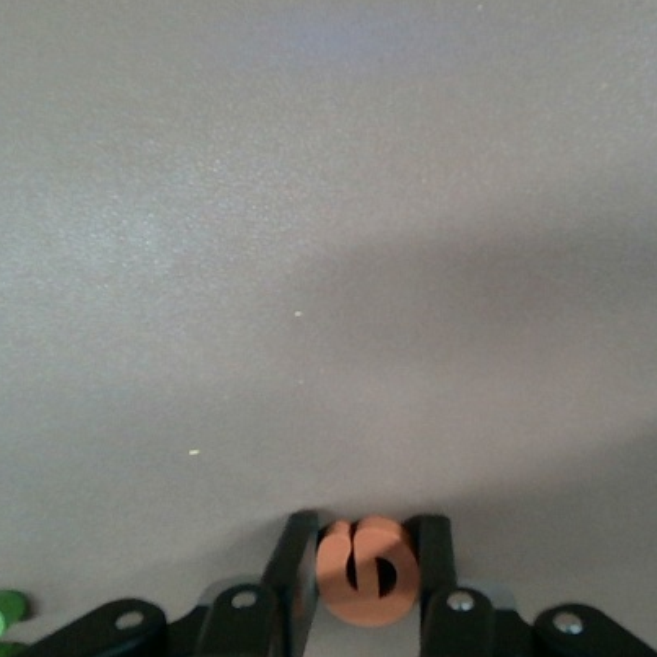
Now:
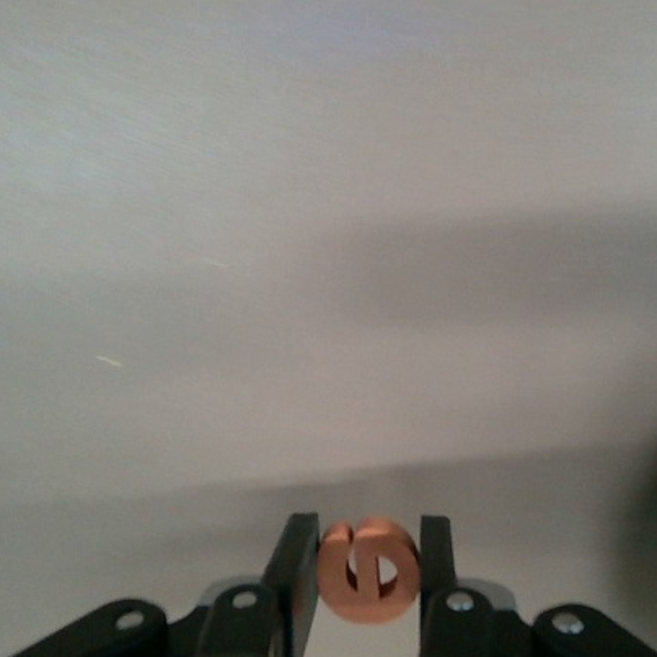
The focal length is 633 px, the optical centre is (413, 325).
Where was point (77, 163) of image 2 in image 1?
[130, 228]
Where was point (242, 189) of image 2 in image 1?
[321, 222]
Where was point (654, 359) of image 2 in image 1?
out of view
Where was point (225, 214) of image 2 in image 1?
[306, 254]
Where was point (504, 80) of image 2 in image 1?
[610, 34]
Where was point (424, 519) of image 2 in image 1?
on the gripper
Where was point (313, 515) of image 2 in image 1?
on the gripper
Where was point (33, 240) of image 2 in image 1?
[92, 325]
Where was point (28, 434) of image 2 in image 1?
[115, 555]
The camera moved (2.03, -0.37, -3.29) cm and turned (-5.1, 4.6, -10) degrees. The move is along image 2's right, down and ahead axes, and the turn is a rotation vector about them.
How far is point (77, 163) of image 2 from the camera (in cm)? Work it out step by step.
Match in image 1: (130, 228)
Lens distortion: small
Without the rotation = (130, 228) rotated by (5.1, -4.6, 10) degrees = (88, 109)
Disparity in y = 109 - 163 = -54 px
Pixels from centre = 109 - 325 = -216 px
Depth = (focal length × move down - pixels from centre × move ahead) / disparity = (633 × (-0.37) - (-216) × (-3.29)) / (-54) = (-234.21 - 710.64) / (-54) = -944.85 / (-54) = 17.5 cm
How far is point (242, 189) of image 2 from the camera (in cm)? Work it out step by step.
Match in image 1: (321, 222)
Lens distortion: small
Without the rotation = (321, 222) rotated by (5.1, -4.6, 10) degrees = (291, 142)
Disparity in x = 291 - 242 = 49 px
Pixels from centre = 291 - 413 = -122 px
Depth = (focal length × move right - pixels from centre × move ahead) / disparity = (633 × 2.03 - (-122) × (-3.29)) / 49 = (1284.99 - 401.38) / 49 = 883.61 / 49 = 18.0 cm
